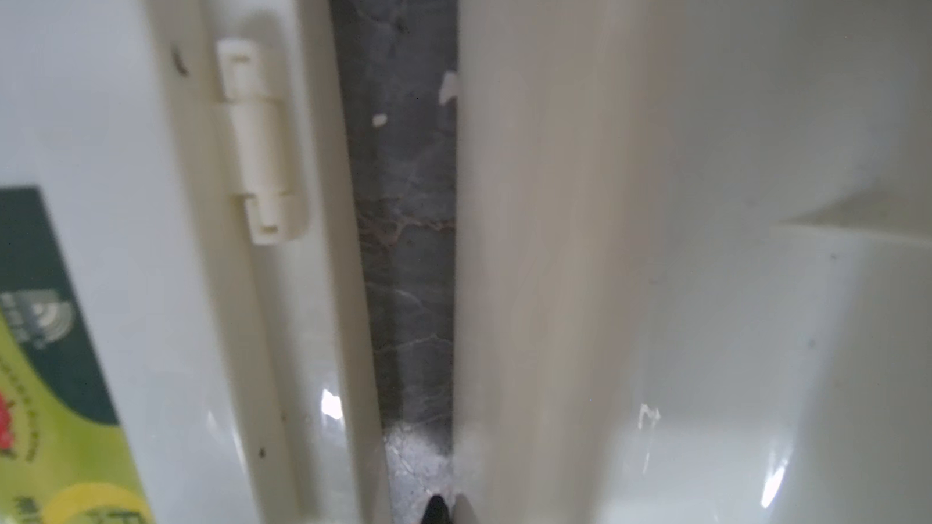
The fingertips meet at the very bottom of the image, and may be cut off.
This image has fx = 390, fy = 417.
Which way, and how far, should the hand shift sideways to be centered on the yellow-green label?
Best guess: 0.071 m left.
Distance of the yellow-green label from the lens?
Somewhere near 0.061 m.
